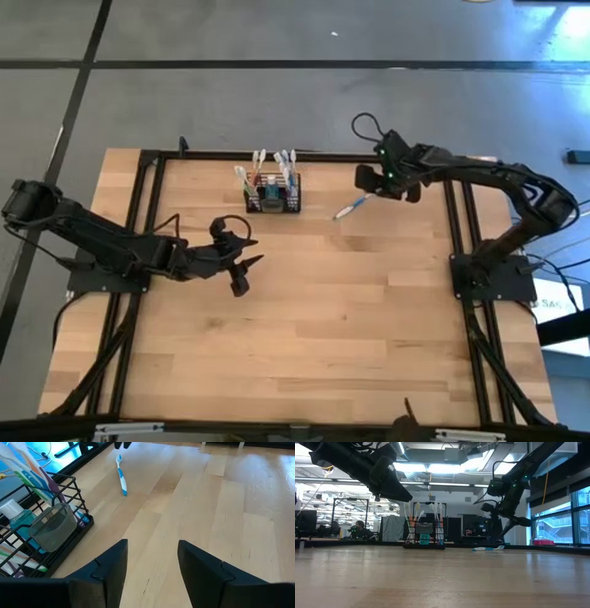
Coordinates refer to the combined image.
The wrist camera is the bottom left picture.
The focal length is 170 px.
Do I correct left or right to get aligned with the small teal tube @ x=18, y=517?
Left.
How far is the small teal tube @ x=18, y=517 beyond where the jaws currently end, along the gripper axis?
118mm.
